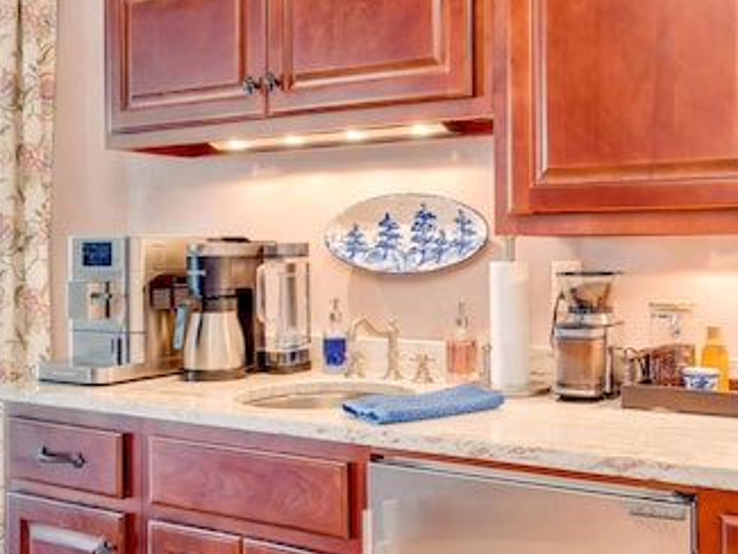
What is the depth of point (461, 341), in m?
2.271
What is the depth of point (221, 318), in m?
2.322
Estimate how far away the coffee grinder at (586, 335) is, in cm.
198.5
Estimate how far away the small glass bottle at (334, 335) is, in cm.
245.5
